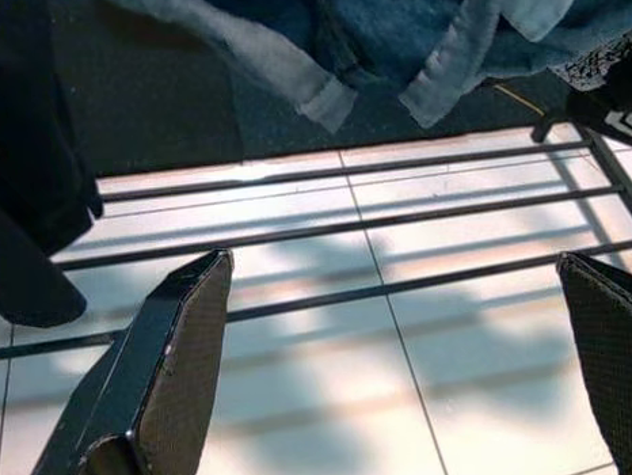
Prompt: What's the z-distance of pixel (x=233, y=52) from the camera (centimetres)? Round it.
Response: around 31 centimetres

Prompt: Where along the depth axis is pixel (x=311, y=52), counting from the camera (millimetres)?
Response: around 310 millimetres

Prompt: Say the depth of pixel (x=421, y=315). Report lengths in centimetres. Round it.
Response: around 87 centimetres

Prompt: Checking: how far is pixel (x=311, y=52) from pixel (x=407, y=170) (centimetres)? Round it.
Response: around 73 centimetres

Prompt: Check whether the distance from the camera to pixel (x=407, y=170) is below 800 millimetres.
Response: no

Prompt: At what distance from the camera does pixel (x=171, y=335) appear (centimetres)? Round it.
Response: around 8 centimetres

